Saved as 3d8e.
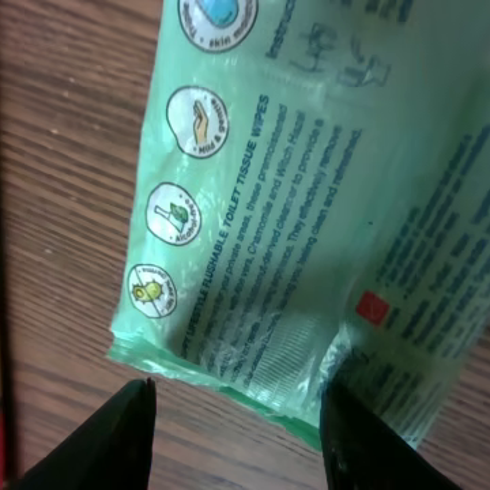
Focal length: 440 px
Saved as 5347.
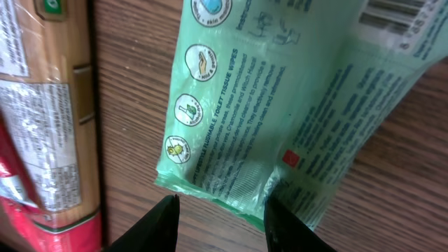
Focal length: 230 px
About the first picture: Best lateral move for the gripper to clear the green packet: left.
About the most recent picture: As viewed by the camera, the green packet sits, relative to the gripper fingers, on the right.
